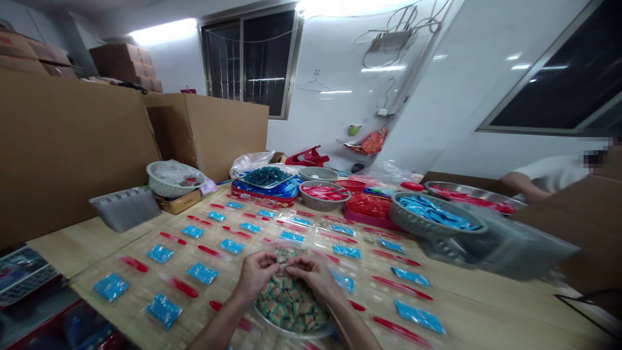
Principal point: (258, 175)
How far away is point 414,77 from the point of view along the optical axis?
1.29m

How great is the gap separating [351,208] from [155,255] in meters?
0.77

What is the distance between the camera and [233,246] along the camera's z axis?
49.1 centimetres

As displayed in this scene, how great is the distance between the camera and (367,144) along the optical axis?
161.2cm

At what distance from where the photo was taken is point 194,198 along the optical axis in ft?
2.35

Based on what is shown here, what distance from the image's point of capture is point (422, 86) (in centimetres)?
121.5

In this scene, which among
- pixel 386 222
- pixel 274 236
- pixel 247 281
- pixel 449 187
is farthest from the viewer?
pixel 449 187

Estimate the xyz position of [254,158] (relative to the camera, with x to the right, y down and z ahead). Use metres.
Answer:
(-0.028, -0.142, 0.971)

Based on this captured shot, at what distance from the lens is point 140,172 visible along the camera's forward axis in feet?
2.36

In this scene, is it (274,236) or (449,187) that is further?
(449,187)

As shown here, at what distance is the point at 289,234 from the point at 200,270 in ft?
1.02

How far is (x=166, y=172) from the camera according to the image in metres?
0.59

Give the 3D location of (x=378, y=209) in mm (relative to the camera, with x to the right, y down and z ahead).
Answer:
(508, 197, 647)

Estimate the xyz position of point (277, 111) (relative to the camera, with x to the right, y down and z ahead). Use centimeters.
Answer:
(24.9, -114.1, 207.9)

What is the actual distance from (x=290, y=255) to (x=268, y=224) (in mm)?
175

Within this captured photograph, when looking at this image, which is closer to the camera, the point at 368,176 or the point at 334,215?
the point at 334,215

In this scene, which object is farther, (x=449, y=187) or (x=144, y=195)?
(x=449, y=187)

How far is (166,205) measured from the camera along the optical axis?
635 mm

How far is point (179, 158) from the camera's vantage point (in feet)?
2.69

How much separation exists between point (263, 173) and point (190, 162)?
0.38 metres

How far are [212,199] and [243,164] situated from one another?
0.32 metres

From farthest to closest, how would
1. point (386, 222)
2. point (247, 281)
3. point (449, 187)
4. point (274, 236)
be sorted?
point (449, 187)
point (386, 222)
point (274, 236)
point (247, 281)

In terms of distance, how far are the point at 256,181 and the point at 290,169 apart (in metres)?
0.30
